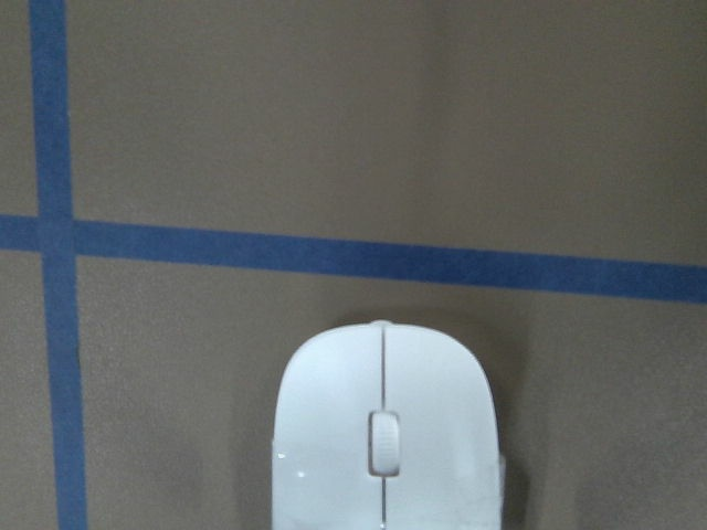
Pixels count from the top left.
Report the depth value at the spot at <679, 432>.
Approximately 5.6 in
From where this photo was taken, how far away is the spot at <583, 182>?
Approximately 5.2 in
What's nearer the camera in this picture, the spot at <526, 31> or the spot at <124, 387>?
The spot at <526, 31>
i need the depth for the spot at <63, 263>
Approximately 5.7 in
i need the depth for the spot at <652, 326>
Approximately 5.5 in
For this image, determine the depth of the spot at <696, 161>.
Approximately 5.1 in
